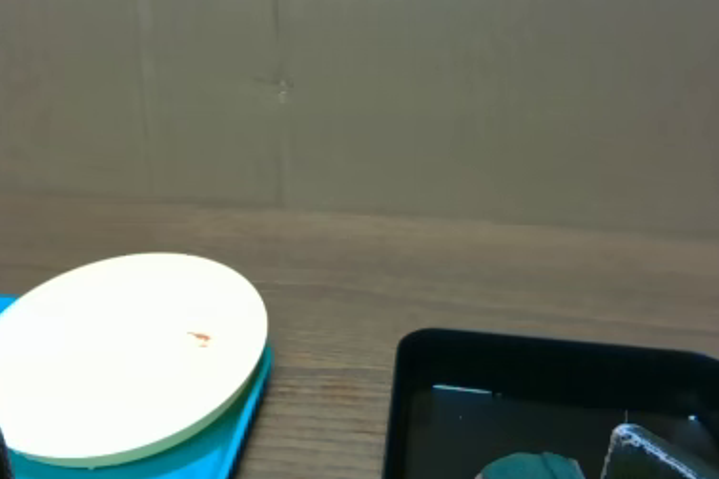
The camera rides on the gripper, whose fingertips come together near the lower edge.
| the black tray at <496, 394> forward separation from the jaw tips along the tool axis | 226 millimeters |
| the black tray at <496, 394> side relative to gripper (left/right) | right |
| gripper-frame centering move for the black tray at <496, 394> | right: 115 millimeters / down: 172 millimeters |
